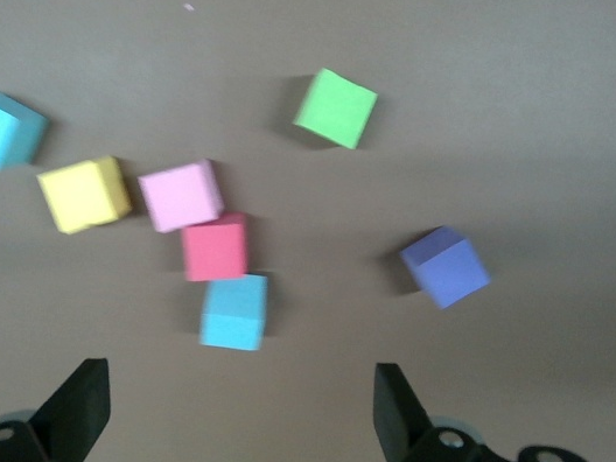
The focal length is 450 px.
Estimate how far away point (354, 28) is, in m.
0.490
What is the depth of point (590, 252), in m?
0.549
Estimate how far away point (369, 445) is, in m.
0.597
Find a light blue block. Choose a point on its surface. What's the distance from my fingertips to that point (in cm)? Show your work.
Where the fingertips would meet: at (242, 386), depth ≈ 16.4 cm
Light blue block: at (235, 313), depth ≈ 47.4 cm
Ahead = object depth − fingertip depth = 47.4 − 16.4 = 31.0 cm
Right of the fingertips ≈ -2.7 cm
Down from the fingertips ≈ 4.1 cm
Total distance = √(ahead² + right² + down²) = √(31.0² + (-2.7)² + 4.1²) = 31.4 cm
